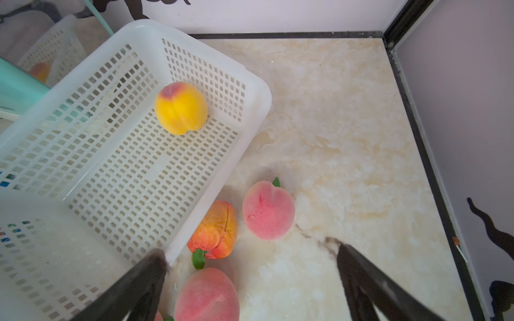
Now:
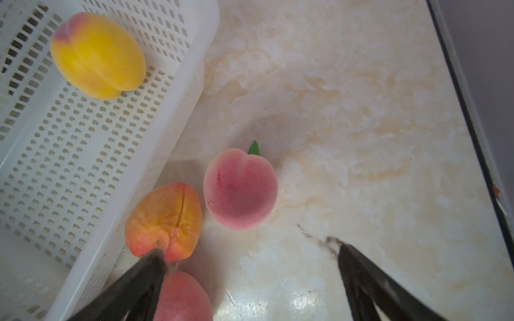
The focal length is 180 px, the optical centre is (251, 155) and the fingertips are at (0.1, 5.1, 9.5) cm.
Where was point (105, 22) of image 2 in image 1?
[192, 88]
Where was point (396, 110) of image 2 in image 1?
[380, 169]
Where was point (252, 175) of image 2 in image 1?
[281, 200]
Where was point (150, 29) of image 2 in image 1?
[216, 94]
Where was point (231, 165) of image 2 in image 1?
[268, 192]
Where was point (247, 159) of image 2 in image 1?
[276, 189]
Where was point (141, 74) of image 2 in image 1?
[204, 121]
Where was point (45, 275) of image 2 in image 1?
[110, 259]
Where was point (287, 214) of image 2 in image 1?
[297, 236]
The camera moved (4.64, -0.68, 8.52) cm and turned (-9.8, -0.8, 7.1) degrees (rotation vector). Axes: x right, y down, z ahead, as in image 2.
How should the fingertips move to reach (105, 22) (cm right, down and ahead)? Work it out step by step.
Match in image 1: (192, 88)
Lens distortion: small
Corrected for the turn = (192, 88) rotated by (9.8, 0.8, -7.1) degrees = (180, 59)
Disparity in x = 180 - 105 = 75 px
Pixels from centre = 180 - 251 = -71 px
Depth = (focal length * move right - pixels from centre * move ahead) / disparity = (180 * 4.64 - (-71) * 8.52) / 75 = (835.2 - (-604.92)) / 75 = 1440.12 / 75 = 19.2 cm
Right of the camera: about -15.6 cm
Down from the camera: about -13.3 cm
Offset = (right, down, depth) - fingertips = (-15.6, -13.3, 19.2) - (0.1, 5.1, 9.5) = (-15.7, -18.4, 9.7) cm
Is that point where the fingertips would close? no
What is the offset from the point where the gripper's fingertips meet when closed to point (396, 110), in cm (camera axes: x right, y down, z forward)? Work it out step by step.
Match in image 1: (380, 169)
Lens distortion: small
Corrected for the turn = (380, 169) rotated by (9.8, 0.8, -7.1) degrees = (384, 122)
Disparity in x = 384 - 396 = -12 px
Pixels from centre = 384 - 251 = 133 px
Depth = (focal length * move right - pixels from centre * move ahead) / disparity = (180 * 4.64 - 133 * 8.52) / (-12) = (835.2 - 1133.16) / (-12) = -297.96 / (-12) = 24.8 cm
Right of the camera: about 20.1 cm
Down from the camera: about -5.6 cm
Offset = (right, down, depth) - fingertips = (20.1, -5.6, 24.8) - (0.1, 5.1, 9.5) = (20.0, -10.7, 15.3) cm
Is that point where the fingertips would close? no
